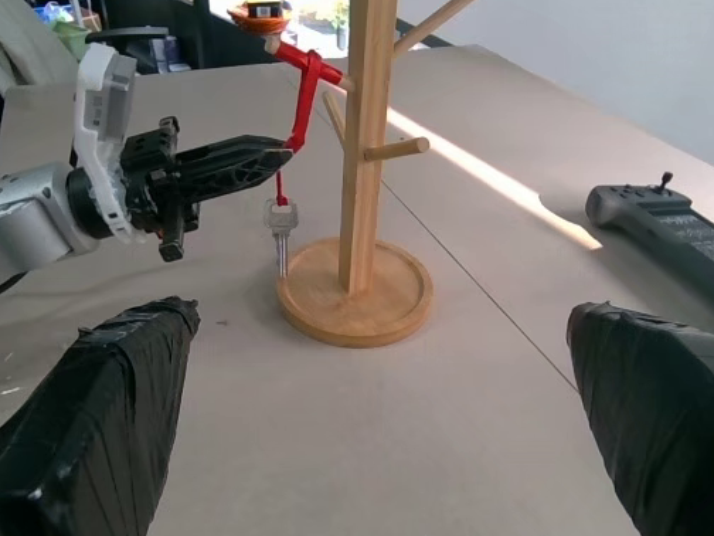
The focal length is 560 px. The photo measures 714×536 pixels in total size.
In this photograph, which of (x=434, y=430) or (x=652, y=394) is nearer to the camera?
(x=652, y=394)

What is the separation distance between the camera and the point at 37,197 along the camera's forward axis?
32.2cm

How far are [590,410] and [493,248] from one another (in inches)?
16.89

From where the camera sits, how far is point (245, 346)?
398mm

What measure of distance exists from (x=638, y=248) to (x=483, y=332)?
199mm

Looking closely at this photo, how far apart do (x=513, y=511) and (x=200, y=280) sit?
0.285m

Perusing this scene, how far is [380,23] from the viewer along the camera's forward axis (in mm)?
328

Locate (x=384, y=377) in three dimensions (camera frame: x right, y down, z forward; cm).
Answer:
(1.8, 7.5, 38.4)

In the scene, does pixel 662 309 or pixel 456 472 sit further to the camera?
pixel 662 309

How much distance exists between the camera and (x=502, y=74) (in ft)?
2.929

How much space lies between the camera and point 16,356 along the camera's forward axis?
1.208 ft

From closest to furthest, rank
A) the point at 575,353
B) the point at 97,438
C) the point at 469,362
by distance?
the point at 97,438 → the point at 575,353 → the point at 469,362

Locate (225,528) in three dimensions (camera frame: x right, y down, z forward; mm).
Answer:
(-70, 138, 291)

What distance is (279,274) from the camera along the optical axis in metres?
0.446

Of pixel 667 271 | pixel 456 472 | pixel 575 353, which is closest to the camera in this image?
pixel 575 353

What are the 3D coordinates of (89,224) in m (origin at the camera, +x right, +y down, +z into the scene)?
(-0.169, -0.027, 0.344)

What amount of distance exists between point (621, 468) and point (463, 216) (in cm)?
48.0

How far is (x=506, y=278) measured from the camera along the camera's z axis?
1.579 feet

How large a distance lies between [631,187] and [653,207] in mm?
29

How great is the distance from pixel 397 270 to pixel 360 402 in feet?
0.442

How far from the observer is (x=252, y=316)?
42.3 cm

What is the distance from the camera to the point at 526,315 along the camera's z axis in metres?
0.445

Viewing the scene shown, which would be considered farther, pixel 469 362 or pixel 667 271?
pixel 667 271
